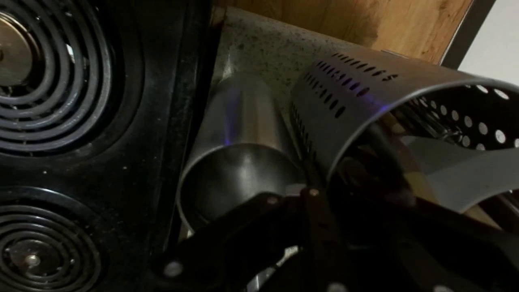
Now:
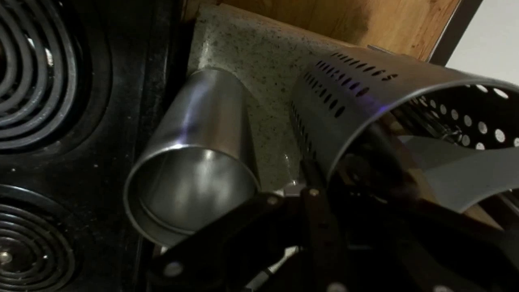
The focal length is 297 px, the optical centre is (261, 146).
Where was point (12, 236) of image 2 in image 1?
[41, 238]
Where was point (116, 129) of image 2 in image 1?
[146, 130]
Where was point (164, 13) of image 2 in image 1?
[196, 16]
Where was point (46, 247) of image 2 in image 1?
[73, 250]
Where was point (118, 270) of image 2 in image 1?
[142, 274]
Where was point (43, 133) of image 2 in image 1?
[77, 135]
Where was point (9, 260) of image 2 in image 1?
[37, 264]
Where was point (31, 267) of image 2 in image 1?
[57, 271]
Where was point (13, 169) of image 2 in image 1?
[44, 172]
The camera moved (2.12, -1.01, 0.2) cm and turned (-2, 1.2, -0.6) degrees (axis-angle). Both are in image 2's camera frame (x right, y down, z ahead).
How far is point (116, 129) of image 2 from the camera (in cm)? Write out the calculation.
In image 1: (146, 130)
Lens distortion: small
Without the rotation = (146, 130) rotated by (2, -1.2, 0.6) degrees = (139, 118)
Parallax in x = 139 - 116 = 23 px
Pixels from centre = 139 - 261 = -122 px
Depth = (focal length · move right - pixels from centre · move ahead) / parallax = (297 · 2.12 - (-122) · 0.2) / 23 = (629.64 - (-24.4)) / 23 = 654.04 / 23 = 28.4 cm
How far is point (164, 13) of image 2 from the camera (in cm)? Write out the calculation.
In image 1: (196, 16)
Lens distortion: small
Without the rotation = (196, 16) rotated by (2, -1.2, 0.6) degrees = (190, 2)
Parallax in x = 190 - 164 = 26 px
Pixels from centre = 190 - 261 = -71 px
Depth = (focal length · move right - pixels from centre · move ahead) / parallax = (297 · 2.12 - (-71) · 0.2) / 26 = (629.64 - (-14.2)) / 26 = 643.84 / 26 = 24.8 cm
